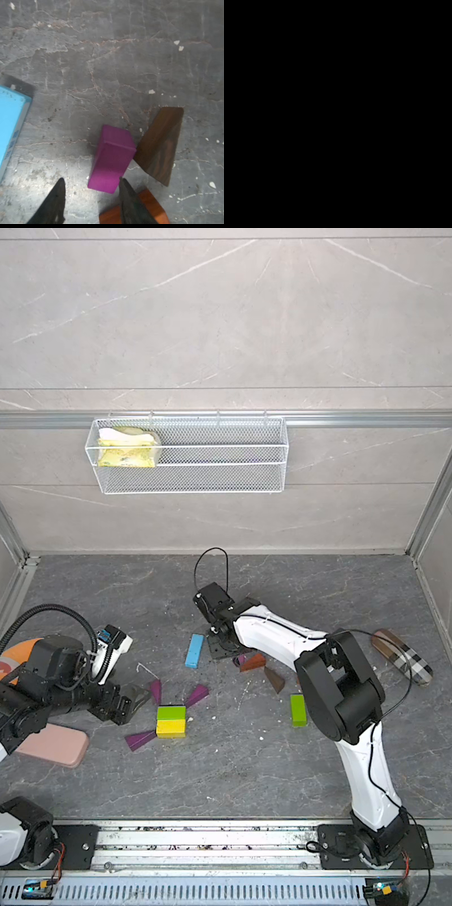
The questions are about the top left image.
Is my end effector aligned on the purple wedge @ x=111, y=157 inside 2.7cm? Yes.
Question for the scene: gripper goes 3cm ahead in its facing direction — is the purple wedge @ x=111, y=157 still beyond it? No.
